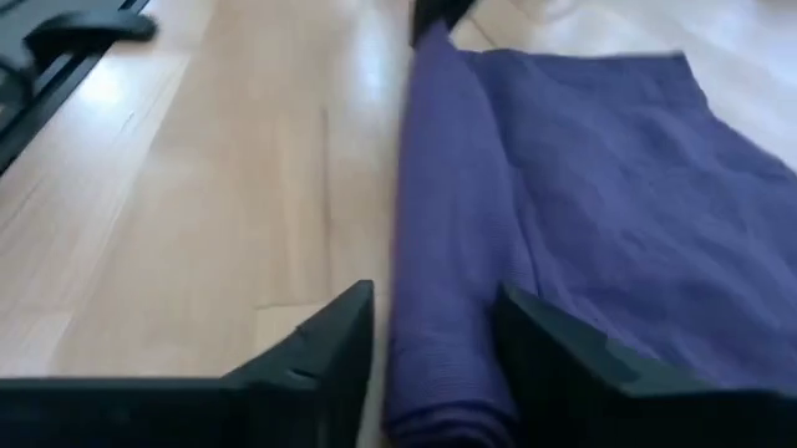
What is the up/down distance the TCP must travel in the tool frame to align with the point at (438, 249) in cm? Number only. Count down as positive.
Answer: -0.6
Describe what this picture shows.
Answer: A dark gripper is close to a purple-blue cloth, part of which is lifted up from a light wooden surface.
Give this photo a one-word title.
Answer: Cloth
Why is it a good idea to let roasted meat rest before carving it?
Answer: Resting lets the juices settle, so less of them run out when the meat is cut.
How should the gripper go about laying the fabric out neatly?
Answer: Hold it by an edge or corner and lower it slowly so it doesn't bunch up.
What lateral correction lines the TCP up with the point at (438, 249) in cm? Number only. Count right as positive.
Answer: 0.1
